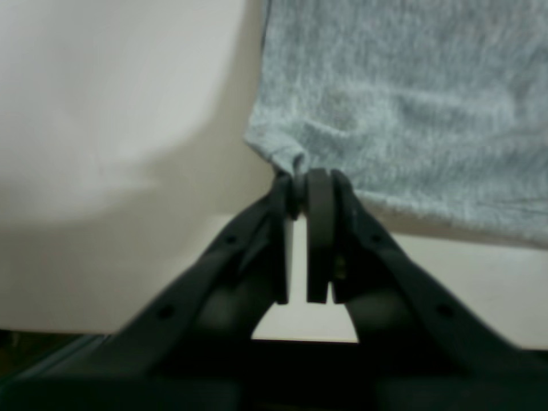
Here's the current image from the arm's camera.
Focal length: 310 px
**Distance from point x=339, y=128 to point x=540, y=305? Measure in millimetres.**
138 mm.

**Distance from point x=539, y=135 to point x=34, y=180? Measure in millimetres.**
307 mm.

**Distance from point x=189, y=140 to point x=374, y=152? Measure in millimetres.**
109 mm.

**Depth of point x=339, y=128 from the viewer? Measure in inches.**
6.0 in.

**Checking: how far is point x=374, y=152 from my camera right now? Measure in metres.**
0.149 m.

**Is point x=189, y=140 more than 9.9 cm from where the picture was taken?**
Yes.

